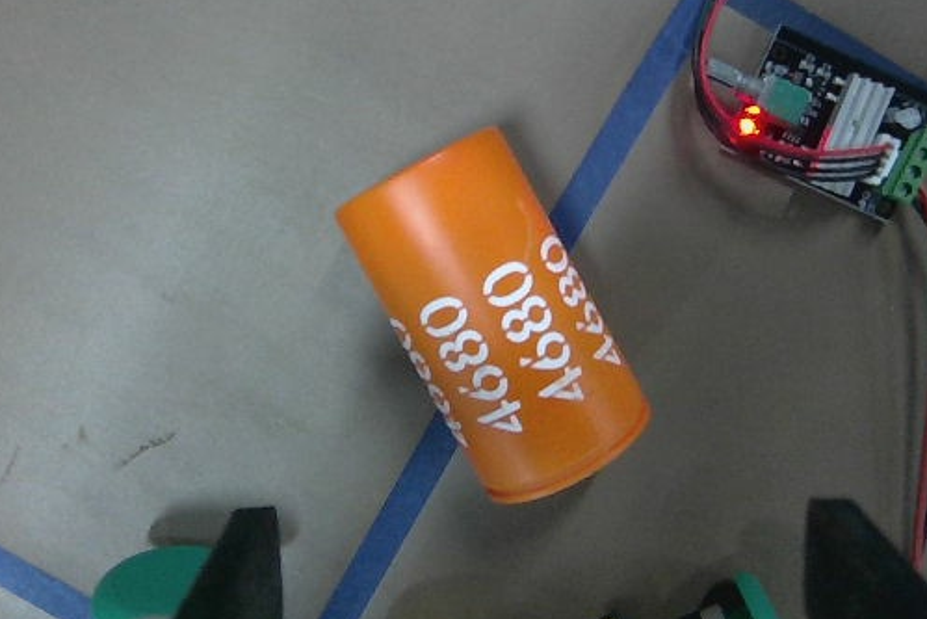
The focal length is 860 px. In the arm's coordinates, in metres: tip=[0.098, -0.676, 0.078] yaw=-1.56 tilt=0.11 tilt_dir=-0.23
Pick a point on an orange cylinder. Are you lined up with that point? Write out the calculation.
Orange cylinder: pixel (496, 322)
Where the gripper would land: (520, 470)
Offset right in the image: about -0.006 m
Offset up in the image: about 0.034 m
Image right, in the arm's axes = (cos(yaw), sin(yaw)) = (cos(-1.56), sin(-1.56)) = (0.011, -1.000)
Image up, in the arm's axes = (-sin(yaw), cos(yaw)) = (1.000, 0.011)
Move = offset right * image right + offset up * image up = -0.006 * (0.011, -1.000) + 0.034 * (1.000, 0.011) = (0.034, 0.006) m
Goal = tip + move = (0.098, -0.676) + (0.034, 0.006) = (0.132, -0.670) m
Distance to move = sqrt(0.034^2 + 0.006^2) = 0.035 m
Lined up (within 0.02 m)? 0.035 >= 0.02, so no
